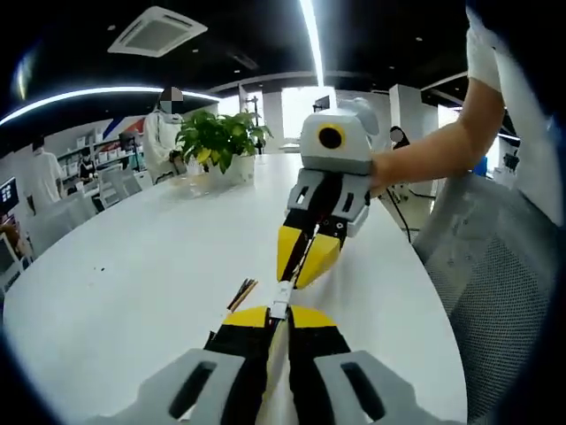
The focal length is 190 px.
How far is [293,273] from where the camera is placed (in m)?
0.148

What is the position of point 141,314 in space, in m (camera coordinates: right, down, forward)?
(-0.186, 0.126, 0.175)

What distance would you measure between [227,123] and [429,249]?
27.68 inches

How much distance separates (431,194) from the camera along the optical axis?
2.925 meters

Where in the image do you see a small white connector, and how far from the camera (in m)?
(282,298), 0.127 m

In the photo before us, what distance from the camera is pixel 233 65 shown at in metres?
3.187

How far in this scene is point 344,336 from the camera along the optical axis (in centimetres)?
15.7

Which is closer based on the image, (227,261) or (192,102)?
(227,261)

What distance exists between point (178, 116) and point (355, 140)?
5.304 feet

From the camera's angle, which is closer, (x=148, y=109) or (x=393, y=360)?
(x=393, y=360)

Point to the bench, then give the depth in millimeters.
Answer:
[132, 283], 227 millimeters

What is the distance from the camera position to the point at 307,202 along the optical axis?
180 mm

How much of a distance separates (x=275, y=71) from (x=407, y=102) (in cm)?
352.2

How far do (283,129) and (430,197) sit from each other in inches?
168.18

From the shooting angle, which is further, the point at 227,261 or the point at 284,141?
the point at 284,141

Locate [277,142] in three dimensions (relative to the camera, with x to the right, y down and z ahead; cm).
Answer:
(-9.9, -229.1, 519.3)

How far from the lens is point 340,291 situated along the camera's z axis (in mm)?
217

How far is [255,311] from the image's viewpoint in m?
0.100

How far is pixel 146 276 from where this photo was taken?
0.246 m
